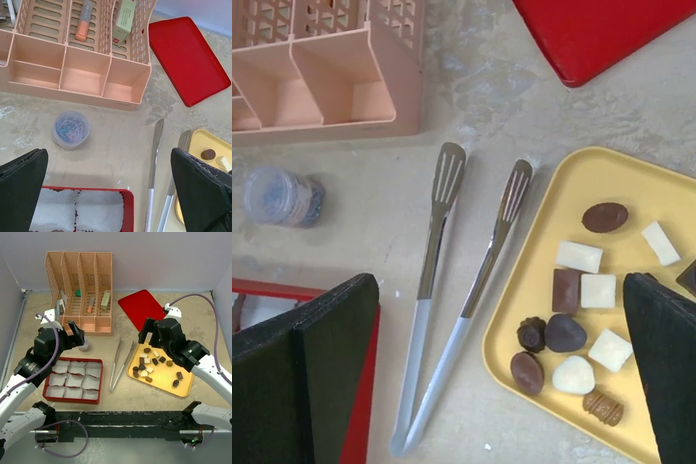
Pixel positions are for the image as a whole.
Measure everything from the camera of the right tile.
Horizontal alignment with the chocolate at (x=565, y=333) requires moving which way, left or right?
right

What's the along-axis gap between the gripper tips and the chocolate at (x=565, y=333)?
70 millimetres

